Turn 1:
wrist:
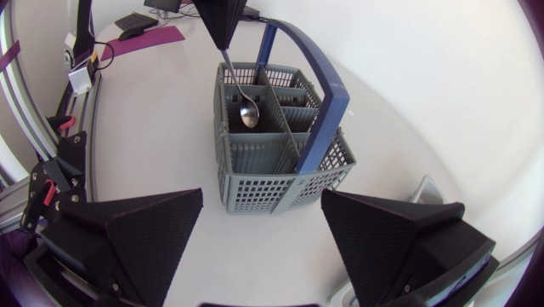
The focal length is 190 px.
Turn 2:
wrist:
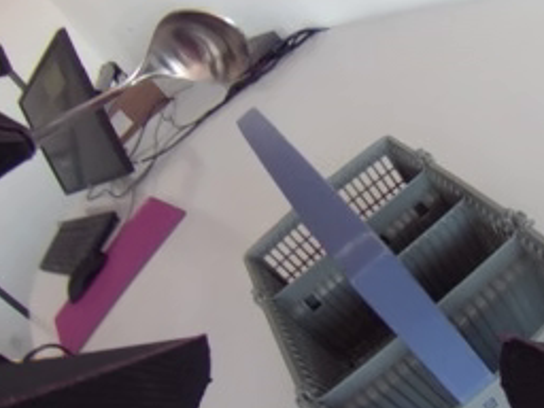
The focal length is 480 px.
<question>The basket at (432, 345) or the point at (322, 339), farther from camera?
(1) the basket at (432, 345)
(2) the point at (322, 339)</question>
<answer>2</answer>
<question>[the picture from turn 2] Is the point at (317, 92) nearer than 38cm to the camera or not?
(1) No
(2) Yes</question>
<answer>1</answer>
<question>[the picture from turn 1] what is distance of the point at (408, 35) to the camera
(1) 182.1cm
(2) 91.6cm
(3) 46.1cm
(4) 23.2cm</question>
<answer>3</answer>
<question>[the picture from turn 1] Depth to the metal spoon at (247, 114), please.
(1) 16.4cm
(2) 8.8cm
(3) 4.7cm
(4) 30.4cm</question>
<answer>4</answer>
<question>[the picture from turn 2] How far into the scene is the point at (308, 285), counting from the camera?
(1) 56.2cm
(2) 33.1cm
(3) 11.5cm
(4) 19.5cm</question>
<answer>2</answer>
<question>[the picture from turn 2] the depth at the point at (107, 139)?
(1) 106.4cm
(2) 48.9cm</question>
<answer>1</answer>
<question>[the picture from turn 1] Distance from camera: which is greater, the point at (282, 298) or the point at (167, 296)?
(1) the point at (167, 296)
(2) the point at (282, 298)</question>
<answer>2</answer>
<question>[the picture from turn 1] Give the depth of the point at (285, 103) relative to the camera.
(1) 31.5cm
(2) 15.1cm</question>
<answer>1</answer>
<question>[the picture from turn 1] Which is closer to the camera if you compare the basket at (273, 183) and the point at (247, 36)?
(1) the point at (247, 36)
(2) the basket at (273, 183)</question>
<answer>2</answer>
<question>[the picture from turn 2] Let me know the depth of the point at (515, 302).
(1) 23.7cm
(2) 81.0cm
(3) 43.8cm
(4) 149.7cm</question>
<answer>1</answer>
